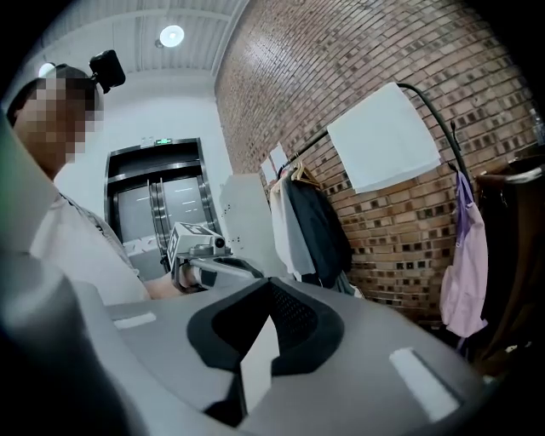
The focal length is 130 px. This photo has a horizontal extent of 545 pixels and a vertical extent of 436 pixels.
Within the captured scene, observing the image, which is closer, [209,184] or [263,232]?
[263,232]

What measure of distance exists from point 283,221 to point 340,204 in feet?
1.599

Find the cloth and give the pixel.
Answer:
[385,137]

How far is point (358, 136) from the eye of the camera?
1.628 ft

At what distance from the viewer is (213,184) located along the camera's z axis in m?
2.328

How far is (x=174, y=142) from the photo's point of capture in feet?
6.506

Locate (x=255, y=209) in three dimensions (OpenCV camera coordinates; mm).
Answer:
(-204, -86, 1604)

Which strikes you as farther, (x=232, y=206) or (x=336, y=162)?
(x=232, y=206)

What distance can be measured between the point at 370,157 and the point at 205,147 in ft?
9.468

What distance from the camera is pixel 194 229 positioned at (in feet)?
0.754

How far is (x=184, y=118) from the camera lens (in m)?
2.196

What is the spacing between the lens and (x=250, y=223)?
1.543m

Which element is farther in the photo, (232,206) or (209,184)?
(209,184)

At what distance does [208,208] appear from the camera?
7.640ft

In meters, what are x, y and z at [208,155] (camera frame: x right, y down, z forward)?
(-1.320, -1.250, 2.363)

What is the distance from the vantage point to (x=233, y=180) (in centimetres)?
153.9

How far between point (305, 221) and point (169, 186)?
2632 mm

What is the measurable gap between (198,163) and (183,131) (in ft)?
2.938
